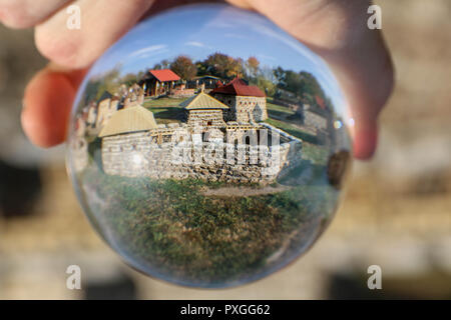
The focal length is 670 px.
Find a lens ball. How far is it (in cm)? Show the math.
Location: (209, 146)
Edges: (113, 46), (308, 248)
Size in pixels = √((308 - 113)² + (248 - 46)²) = 281 px
Physical size ≈ 8.0 cm
Depth = focal length · physical size / size in pixels = 670 · 8.0 / 281 = 19.1 cm
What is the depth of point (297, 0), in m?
0.23
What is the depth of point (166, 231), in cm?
18.9
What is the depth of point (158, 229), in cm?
19.0
